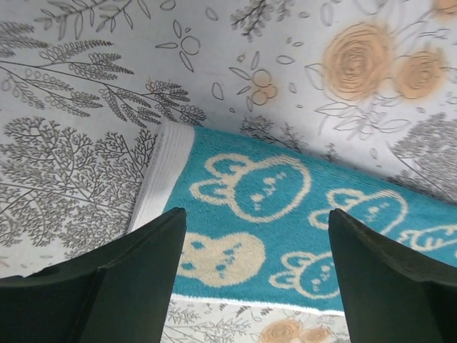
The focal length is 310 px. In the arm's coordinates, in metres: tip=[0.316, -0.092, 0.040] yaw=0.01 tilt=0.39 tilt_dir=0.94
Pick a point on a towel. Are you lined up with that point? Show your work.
Towel: pixel (257, 192)
Spot straight below the gripper: (245, 182)
Gap right in the image ≈ 0.008 m
Gap up in the image ≈ -0.009 m
Image right, in the arm's axes = (cos(yaw), sin(yaw)) = (cos(0.01), sin(0.01)) = (1.000, 0.010)
Image up, in the arm's axes = (-sin(yaw), cos(yaw)) = (-0.010, 1.000)
Move = gap right · image right + gap up · image up = 0.008 · (1.000, 0.010) + (-0.009) · (-0.010, 1.000) = (0.008, -0.009) m
Goal = tip + move = (0.316, -0.092) + (0.008, -0.009) = (0.324, -0.101) m
Length of the move = √(0.008² + (-0.009)²) = 0.012 m
Lined up (within 0.02 m)? 0.012 < 0.02, so yes
